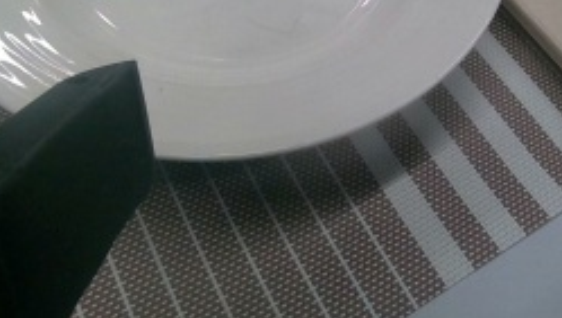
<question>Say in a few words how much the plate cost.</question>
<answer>Can't tell from the photo.</answer>
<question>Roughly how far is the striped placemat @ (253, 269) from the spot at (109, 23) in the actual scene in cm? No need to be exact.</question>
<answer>11 cm.</answer>
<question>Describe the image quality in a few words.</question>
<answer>Dim, grainy and slightly soft.</answer>
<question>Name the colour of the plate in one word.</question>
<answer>White</answer>
